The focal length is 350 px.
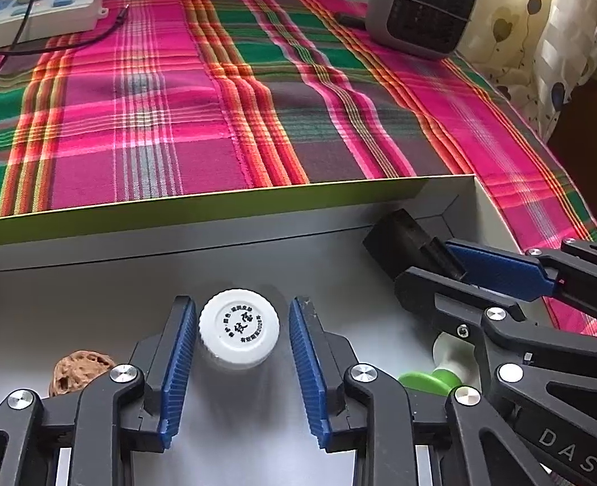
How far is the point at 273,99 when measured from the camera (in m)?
0.205

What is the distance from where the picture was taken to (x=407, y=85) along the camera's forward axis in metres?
0.280

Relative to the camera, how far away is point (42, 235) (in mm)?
99

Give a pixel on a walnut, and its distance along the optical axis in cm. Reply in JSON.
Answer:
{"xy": [80, 371], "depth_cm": 8.3}

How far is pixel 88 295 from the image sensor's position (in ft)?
0.380

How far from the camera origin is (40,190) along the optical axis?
13.1 cm

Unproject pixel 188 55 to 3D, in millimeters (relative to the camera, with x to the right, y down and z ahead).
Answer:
(-76, -136, 218)

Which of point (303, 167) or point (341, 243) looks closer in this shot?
point (341, 243)

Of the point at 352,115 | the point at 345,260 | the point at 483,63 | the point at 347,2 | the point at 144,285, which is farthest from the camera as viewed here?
the point at 483,63

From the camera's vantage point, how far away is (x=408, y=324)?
0.150 metres

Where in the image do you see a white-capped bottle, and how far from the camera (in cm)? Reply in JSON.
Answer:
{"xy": [239, 327], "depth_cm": 11.0}

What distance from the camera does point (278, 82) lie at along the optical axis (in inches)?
8.82

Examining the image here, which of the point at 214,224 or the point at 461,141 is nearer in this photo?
the point at 214,224

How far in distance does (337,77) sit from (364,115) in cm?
4.6

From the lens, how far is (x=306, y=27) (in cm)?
29.7

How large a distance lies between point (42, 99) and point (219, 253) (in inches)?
6.07

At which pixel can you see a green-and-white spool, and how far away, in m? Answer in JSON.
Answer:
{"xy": [433, 376], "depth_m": 0.110}

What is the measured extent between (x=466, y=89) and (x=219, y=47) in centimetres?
26.1

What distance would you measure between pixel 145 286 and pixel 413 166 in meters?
0.172

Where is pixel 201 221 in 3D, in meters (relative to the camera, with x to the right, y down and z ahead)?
(-0.035, -0.008, 0.124)

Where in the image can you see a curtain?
(582, 1)
